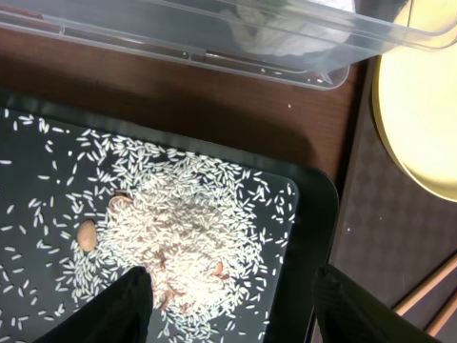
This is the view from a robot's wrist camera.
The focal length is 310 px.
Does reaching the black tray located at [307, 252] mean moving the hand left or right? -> right
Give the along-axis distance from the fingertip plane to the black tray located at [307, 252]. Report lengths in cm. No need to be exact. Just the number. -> 11
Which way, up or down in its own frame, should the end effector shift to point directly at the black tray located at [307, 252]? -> down
